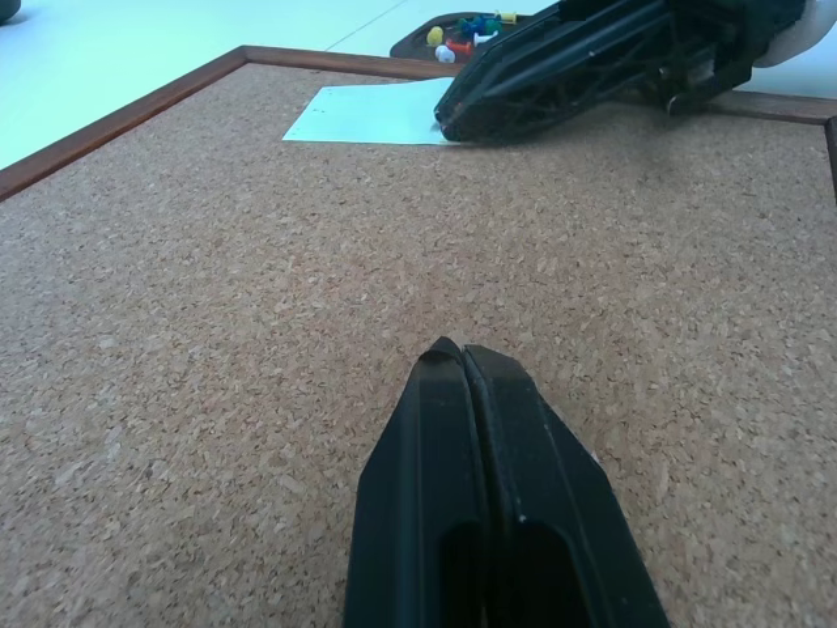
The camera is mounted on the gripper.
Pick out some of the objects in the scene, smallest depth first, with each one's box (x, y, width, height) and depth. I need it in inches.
cork board: [0, 65, 837, 562], 5.0 in
black object: [436, 0, 370, 141], 6.2 in
white paper: [284, 77, 169, 68], 8.2 in
colorful push pin: [436, 44, 19, 19], 9.8 in
dark tray: [390, 12, 141, 49], 10.5 in
colorful push pin: [426, 26, 17, 21], 10.6 in

